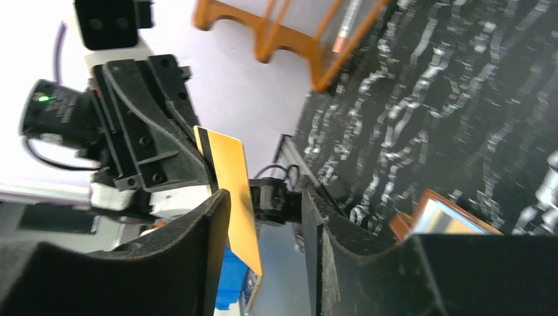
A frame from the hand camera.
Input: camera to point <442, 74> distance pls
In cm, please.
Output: 34.7
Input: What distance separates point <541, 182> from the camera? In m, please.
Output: 0.231
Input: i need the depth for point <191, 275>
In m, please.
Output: 0.081
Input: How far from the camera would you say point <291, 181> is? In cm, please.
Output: 73.1
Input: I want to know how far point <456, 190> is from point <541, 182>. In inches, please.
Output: 3.0
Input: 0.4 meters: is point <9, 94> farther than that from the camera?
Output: Yep.
